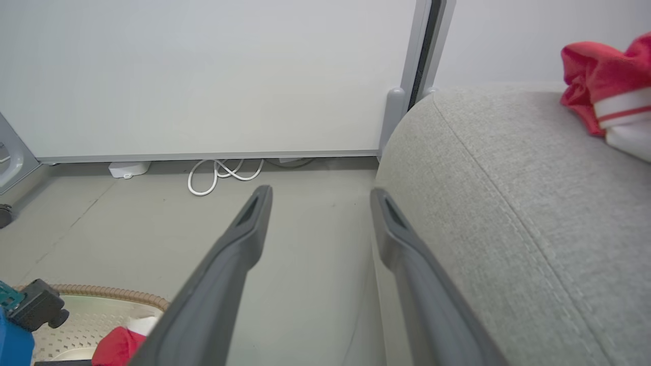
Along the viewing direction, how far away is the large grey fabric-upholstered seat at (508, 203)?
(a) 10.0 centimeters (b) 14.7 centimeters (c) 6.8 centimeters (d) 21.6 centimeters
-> b
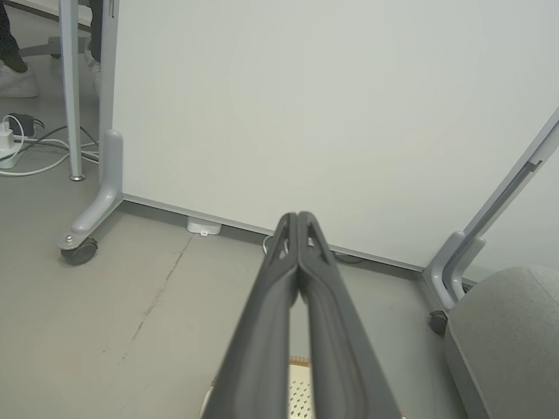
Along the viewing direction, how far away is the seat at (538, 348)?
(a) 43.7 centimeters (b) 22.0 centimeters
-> a
